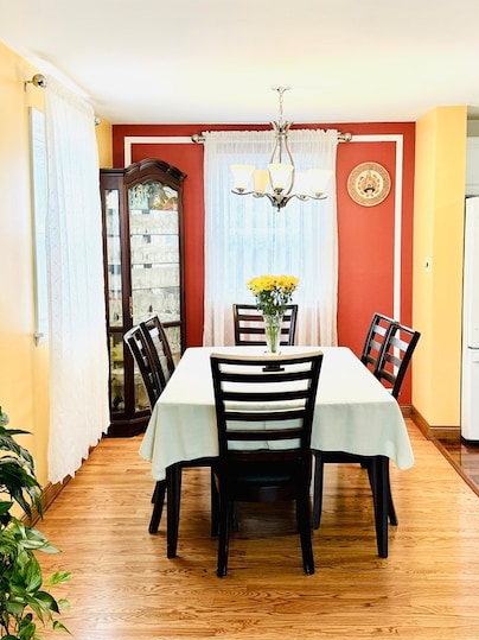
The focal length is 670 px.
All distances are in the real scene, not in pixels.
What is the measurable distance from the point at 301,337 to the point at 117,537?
257 cm

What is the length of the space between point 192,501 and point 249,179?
1.86 metres

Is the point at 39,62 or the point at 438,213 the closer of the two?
the point at 39,62

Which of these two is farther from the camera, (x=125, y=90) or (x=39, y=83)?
(x=125, y=90)

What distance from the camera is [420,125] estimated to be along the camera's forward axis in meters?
5.21

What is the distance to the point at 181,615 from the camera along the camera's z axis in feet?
8.80

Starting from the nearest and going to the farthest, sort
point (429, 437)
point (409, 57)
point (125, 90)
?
point (409, 57)
point (125, 90)
point (429, 437)

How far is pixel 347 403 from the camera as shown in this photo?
3.05 m

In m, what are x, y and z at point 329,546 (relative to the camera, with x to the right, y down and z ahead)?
(0.43, 1.09, 3.27)

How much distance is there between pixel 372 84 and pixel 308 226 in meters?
1.59

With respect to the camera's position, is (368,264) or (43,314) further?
(368,264)

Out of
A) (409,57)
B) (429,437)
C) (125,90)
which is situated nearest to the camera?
(409,57)

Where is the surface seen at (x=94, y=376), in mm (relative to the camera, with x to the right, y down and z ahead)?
(-929, 362, 4331)

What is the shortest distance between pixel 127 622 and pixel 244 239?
3.40 metres

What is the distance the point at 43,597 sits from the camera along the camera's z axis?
6.83ft

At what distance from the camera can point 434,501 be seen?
3.77 meters

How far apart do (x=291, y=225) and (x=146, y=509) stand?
2641mm

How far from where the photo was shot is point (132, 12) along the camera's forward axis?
104 inches

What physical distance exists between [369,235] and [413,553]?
293 centimetres

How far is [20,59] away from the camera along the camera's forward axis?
341cm

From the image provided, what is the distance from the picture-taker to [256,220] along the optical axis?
5438 millimetres

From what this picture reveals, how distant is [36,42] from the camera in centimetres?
310

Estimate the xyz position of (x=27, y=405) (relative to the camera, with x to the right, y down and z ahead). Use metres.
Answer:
(-1.11, 0.45, 3.56)
